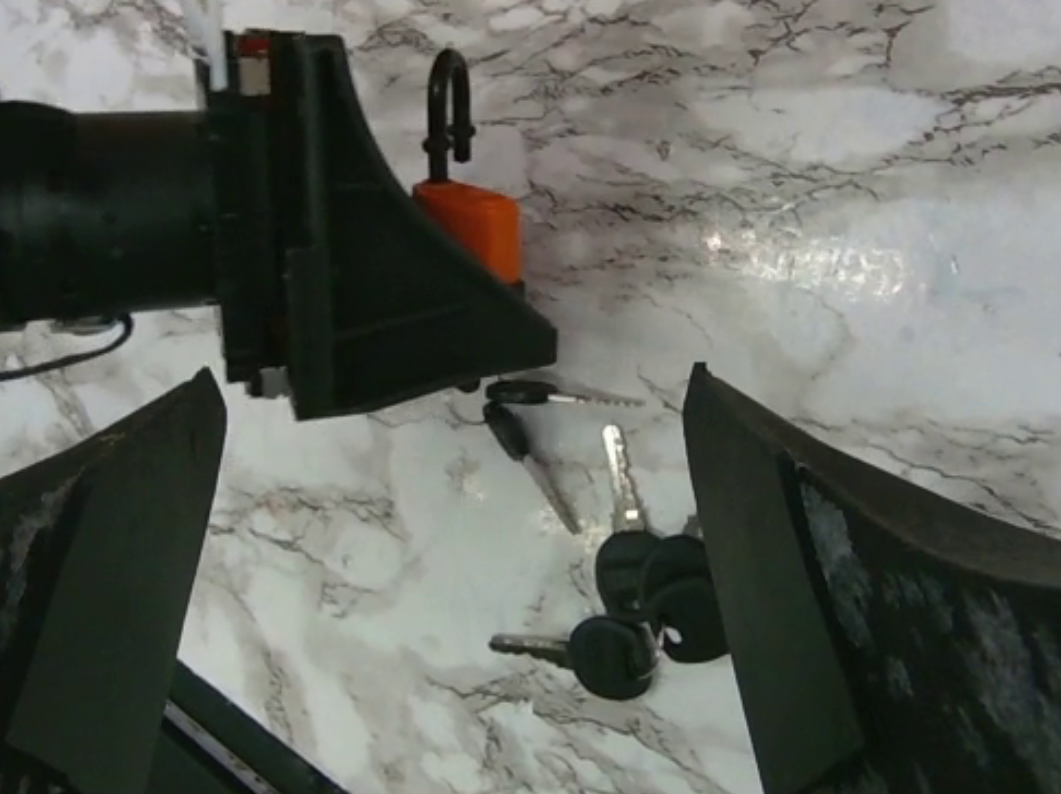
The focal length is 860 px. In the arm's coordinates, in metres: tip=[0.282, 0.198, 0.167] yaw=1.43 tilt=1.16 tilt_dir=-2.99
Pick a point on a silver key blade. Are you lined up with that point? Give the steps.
Silver key blade: pixel (627, 518)
Spot straight below the gripper: (732, 423)
Offset right in the picture ≈ -0.038 m
Offset up in the picture ≈ -0.030 m
Picture right, in the arm's axes = (cos(yaw), sin(yaw)) = (cos(1.43), sin(1.43)) = (0.140, 0.990)
Picture up, in the arm's axes = (-sin(yaw), cos(yaw)) = (-0.990, 0.140)
Move = offset right × picture right + offset up × picture up = -0.038 × (0.140, 0.990) + (-0.030) × (-0.990, 0.140) = (0.024, -0.042) m
Goal = tip + move = (0.282, 0.198) + (0.024, -0.042) = (0.306, 0.156) m
Distance to move = √(0.024² + (-0.042)²) = 0.048 m
Lined up (within 0.02 m)? 0.048 ≥ 0.02, so no
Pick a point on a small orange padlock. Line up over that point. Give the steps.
Small orange padlock: pixel (477, 217)
Spot straight below the gripper: (732, 423)
Offset right in the picture ≈ -0.052 m
Offset up in the picture ≈ 0.062 m
Picture right, in the arm's axes = (cos(yaw), sin(yaw)) = (cos(1.43), sin(1.43)) = (0.140, 0.990)
Picture up, in the arm's axes = (-sin(yaw), cos(yaw)) = (-0.990, 0.140)
Move = offset right × picture right + offset up × picture up = -0.052 × (0.140, 0.990) + 0.062 × (-0.990, 0.140) = (-0.069, -0.043) m
Goal = tip + move = (0.282, 0.198) + (-0.069, -0.043) = (0.213, 0.155) m
Distance to move = √((-0.069)² + (-0.043)²) = 0.081 m
Lined up to begin with (within 0.02 m)? 0.081 ≥ 0.02, so no
